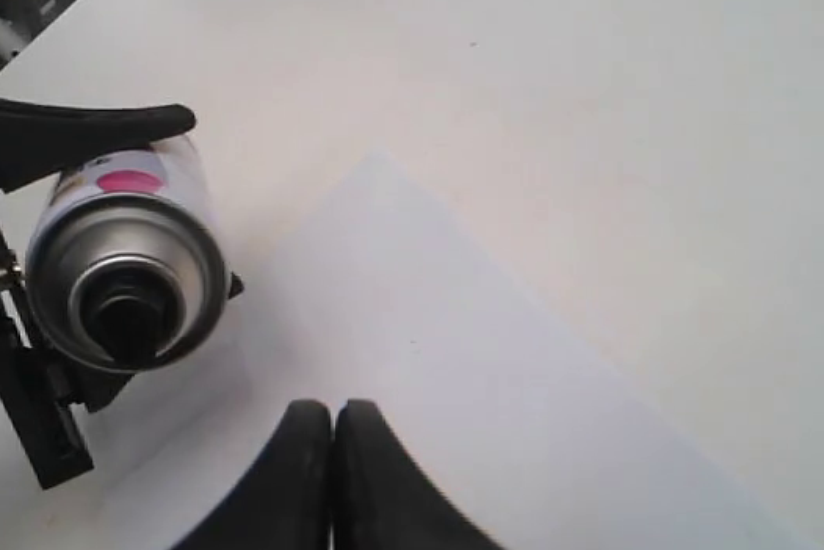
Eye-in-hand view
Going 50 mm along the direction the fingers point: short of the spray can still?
Yes

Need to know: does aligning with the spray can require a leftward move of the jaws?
Yes

